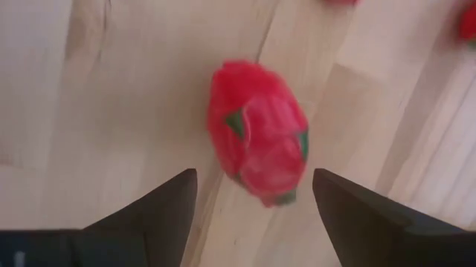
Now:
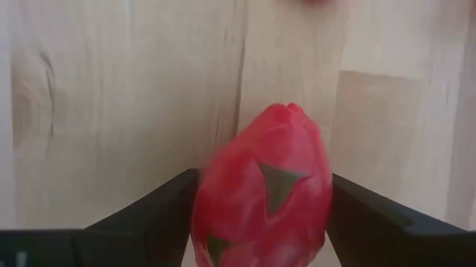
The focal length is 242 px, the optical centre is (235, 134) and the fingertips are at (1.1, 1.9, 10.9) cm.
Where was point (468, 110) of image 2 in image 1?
[410, 116]
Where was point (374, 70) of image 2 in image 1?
[357, 67]
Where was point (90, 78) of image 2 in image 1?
[141, 18]
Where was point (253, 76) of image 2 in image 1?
[271, 50]
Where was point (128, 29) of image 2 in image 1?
out of view
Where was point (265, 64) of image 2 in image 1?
[282, 43]
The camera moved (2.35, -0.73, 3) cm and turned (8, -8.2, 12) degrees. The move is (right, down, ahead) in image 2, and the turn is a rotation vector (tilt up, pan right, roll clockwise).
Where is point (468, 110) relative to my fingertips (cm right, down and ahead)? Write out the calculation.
Same point in image 1: (410, 116)
Lens distortion: small
Without the rotation = (410, 116) rotated by (-8, 8.2, -12) degrees = (461, 106)
Shift in x = 461 − 468 = -7 px, too small to triangulate
Depth by eye ≈ 13.0 cm
Right of the camera ≈ 12.7 cm
Down from the camera ≈ -1.3 cm
Offset = (right, down, depth) − fingertips = (12.7, -1.3, 13.0) − (1.1, 1.9, 10.9) = (11.6, -3.2, 2.1) cm
Between the fingers? no
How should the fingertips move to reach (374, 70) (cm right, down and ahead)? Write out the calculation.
Same point in image 1: (357, 67)
Lens distortion: small
Without the rotation = (357, 67) rotated by (-8, 8.2, -12) degrees = (384, 70)
Shift in x = 384 − 374 = 10 px
Pixels from centre = 384 − 235 = 149 px
Depth = (focal length × move right − pixels from centre × move ahead) ÷ shift = (242 × 2.35 − 149 × 3) ÷ 10 = (568.7 − 447) ÷ 10 = 121.7 ÷ 10 = 12.2 cm
Right of the camera = (x − centre x) × depth ÷ focal length = (374 − 235) × 12.2 ÷ 242 = 7.0 cm
Down from the camera = (y − centre y) × depth ÷ focal length = (70 − 134) × 12.2 ÷ 242 = -3.2 cm
Offset = (right, down, depth) − fingertips = (7.0, -3.2, 12.2) − (1.1, 1.9, 10.9) = (5.9, -5.1, 1.3) cm
Between the fingers? no
